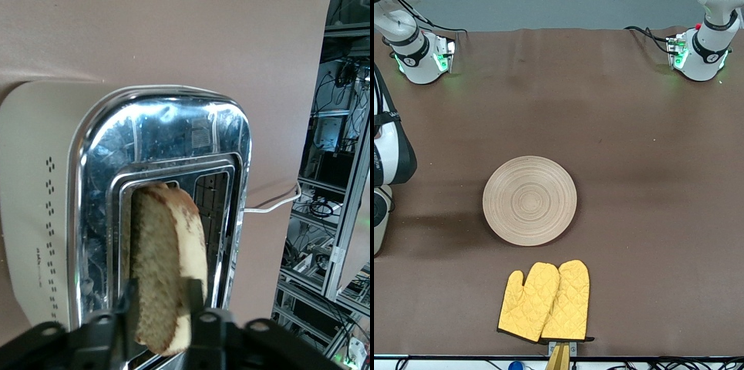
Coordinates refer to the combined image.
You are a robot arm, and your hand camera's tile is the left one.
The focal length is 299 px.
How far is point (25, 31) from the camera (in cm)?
26.2
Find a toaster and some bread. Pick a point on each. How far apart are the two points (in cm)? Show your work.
Toaster: at (51, 209), depth ≈ 17.2 cm
Bread: at (166, 269), depth ≈ 16.1 cm
Gap in the image plane ≈ 7.5 cm
Depth gap = 17.2 - 16.1 = 1.1 cm
Total distance = sqrt(gap in the image plane^2 + depth gap^2) = sqrt(7.5^2 + 1.1^2) = 7.6 cm
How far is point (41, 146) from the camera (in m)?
0.17
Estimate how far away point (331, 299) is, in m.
1.40
